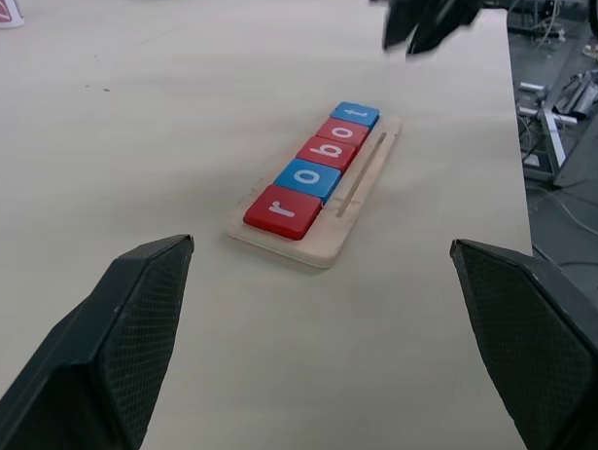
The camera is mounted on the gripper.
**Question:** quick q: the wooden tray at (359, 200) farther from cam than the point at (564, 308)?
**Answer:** Yes

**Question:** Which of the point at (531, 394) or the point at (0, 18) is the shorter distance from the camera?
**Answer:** The point at (531, 394)

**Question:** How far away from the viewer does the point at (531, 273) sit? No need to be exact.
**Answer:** 7 centimetres

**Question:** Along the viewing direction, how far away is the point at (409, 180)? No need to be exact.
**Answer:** 25 centimetres

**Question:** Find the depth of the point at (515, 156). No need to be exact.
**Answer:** 28 centimetres

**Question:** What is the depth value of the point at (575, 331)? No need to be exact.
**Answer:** 6 centimetres

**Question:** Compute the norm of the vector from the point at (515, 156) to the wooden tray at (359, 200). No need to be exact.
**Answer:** 15 centimetres

